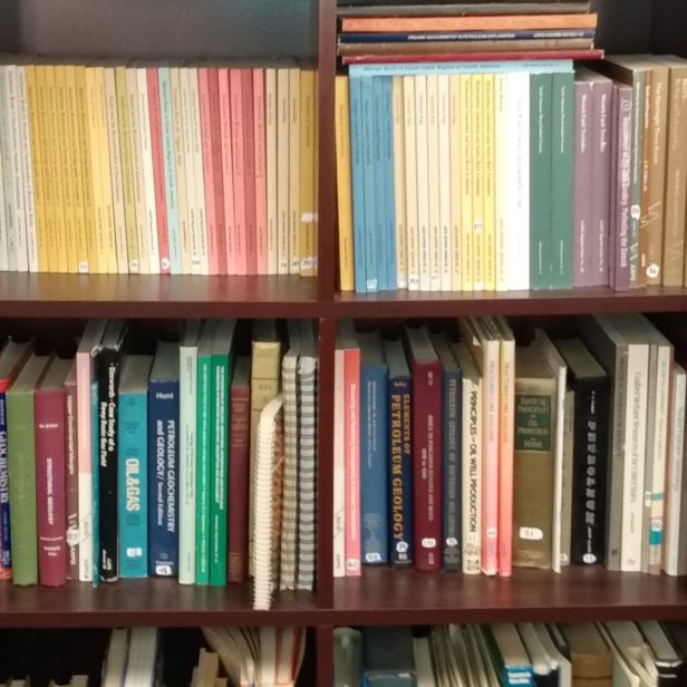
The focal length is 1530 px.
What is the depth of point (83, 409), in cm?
160.8
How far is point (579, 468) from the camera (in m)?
1.633
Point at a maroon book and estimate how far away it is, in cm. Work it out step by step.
Pixel: (425, 447)
Edges: (421, 326), (427, 571)
Apparent span = sqrt((427 - 421)^2 + (571 - 326)^2) = 245 px
Actual span: about 25.9 cm
Depth = focal length * actual span / apparent span = 1530 * 25.9 / 245 = 161.7 cm
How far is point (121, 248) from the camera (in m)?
1.620
